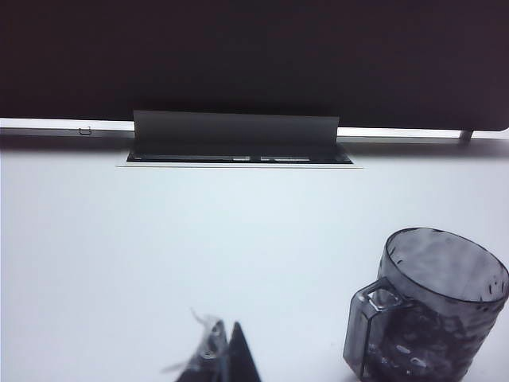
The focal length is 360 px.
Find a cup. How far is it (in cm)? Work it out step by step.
Position in the image: (429, 307)
Endpoints: (369, 284), (479, 347)
Size in pixels = √((479 − 369)² + (347 − 284)²) = 127 px
True size ≈ 8.0 cm
Depth = focal length × true size / size in pixels = 360 × 8.0 / 127 = 22.7 cm
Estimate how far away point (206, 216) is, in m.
0.43
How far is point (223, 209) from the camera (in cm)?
45.1
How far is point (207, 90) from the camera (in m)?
0.62
